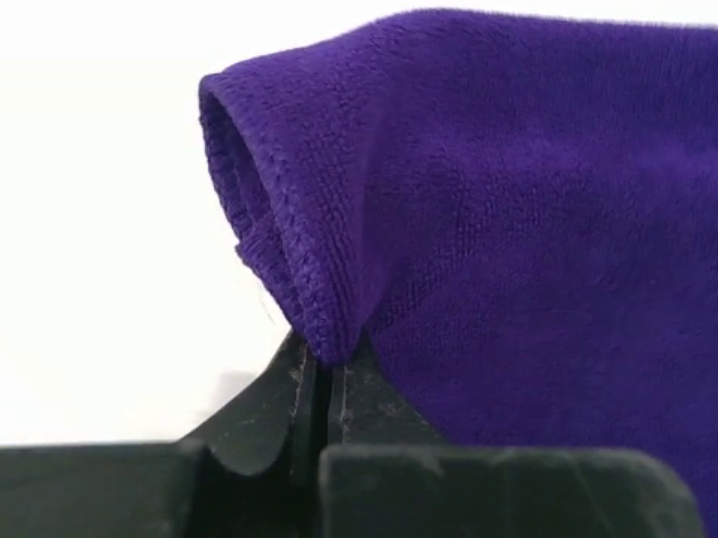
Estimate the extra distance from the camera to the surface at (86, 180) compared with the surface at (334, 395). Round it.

Around 7 cm.

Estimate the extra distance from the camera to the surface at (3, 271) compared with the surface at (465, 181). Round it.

Around 4 cm.

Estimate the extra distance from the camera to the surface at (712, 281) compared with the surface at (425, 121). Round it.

Around 2 cm.

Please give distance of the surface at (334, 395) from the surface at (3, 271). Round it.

Around 13 cm.

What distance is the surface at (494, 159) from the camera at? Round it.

Around 14 cm.

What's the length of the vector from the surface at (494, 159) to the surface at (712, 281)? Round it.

Around 7 cm.

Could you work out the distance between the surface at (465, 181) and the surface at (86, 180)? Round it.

Around 11 cm.

